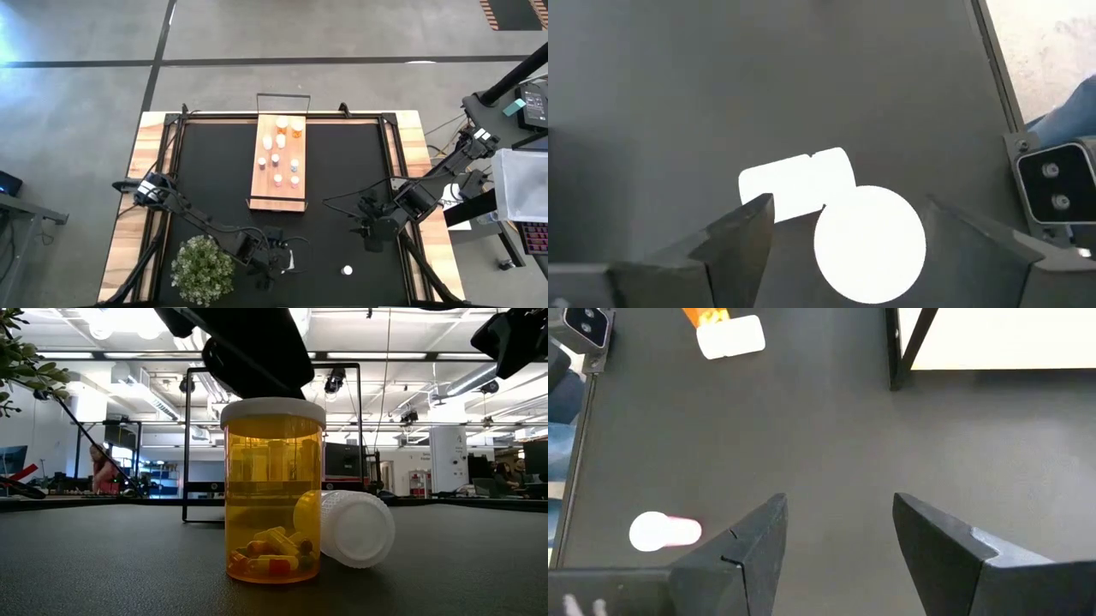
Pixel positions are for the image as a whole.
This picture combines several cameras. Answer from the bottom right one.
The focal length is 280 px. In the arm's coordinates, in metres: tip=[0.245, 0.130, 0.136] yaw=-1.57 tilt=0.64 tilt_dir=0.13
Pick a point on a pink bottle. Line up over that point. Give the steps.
Pink bottle: at (664, 532)
Spot straight below the gripper: (848, 524)
Gap right in the picture ~ -0.128 m
Gap up in the picture ~ -0.008 m
Picture right, in the arm's axes = (cos(yaw), sin(yaw)) = (cos(-1.57), sin(-1.57)) = (0.001, -1.000)
Picture up, in the arm's axes = (-sin(yaw), cos(yaw)) = (1.000, 0.001)
Move = gap right * picture right + gap up * picture up = -0.128 * (0.001, -1.000) + (-0.008) * (1.000, 0.001) = (-0.008, 0.128) m
Goal = tip + move = (0.245, 0.130) + (-0.008, 0.128) = (0.237, 0.258) m
Distance to move = sqrt((-0.008)**2 + 0.128**2) = 0.128 m
Lined up to begin with (within 0.02 m)? 0.128 >= 0.02, so no
